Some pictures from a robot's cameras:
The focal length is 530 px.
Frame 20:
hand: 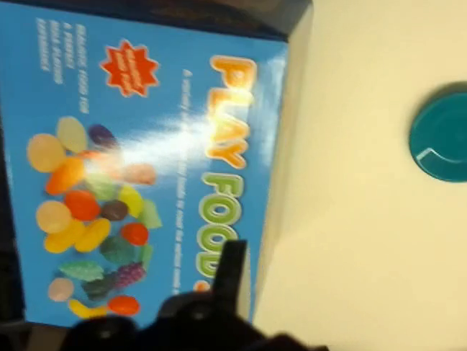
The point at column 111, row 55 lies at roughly 371mm from the camera.
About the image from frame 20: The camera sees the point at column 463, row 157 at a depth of 510mm.
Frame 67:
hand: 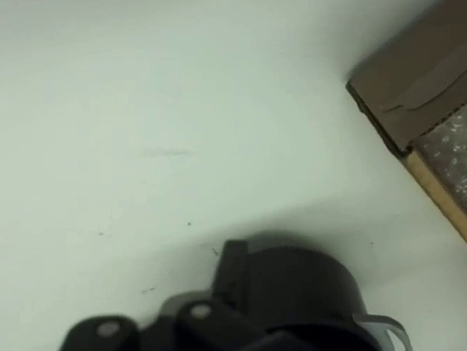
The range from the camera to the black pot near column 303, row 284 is 326mm.
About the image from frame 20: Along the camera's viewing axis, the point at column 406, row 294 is 608mm out.
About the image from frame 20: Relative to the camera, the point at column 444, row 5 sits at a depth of 459mm.
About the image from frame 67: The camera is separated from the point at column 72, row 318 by 402mm.
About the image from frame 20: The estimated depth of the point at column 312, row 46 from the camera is 507mm.
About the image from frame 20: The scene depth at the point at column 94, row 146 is 407mm.
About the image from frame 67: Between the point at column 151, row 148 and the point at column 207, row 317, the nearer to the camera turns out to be the point at column 207, row 317.
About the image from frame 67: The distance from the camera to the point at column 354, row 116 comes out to 335mm.
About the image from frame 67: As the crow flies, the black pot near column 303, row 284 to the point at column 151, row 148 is 129mm.
